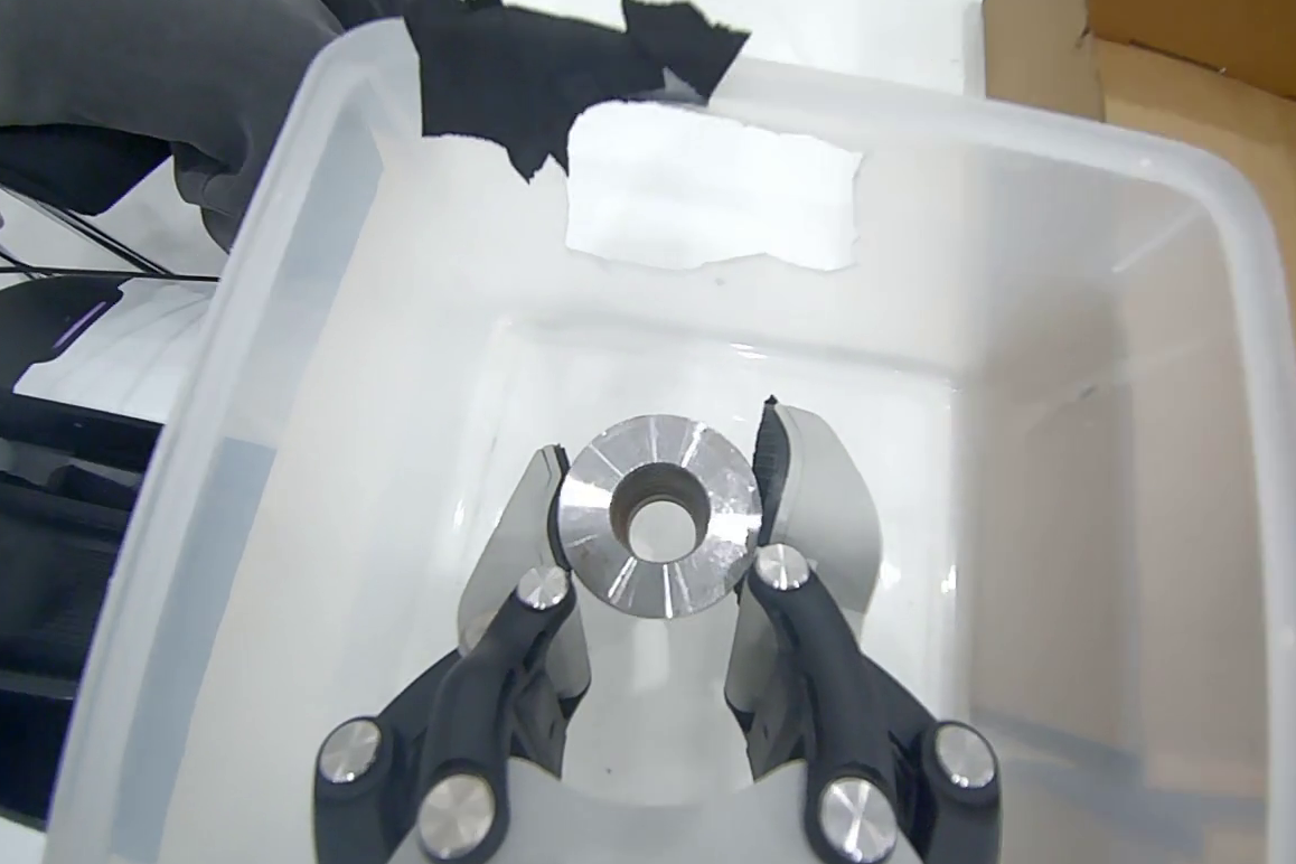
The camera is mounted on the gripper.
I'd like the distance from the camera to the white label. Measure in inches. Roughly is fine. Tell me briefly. It's roughly 5 in from the lens.
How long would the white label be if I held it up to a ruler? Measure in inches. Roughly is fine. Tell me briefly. I'd say 3 in.
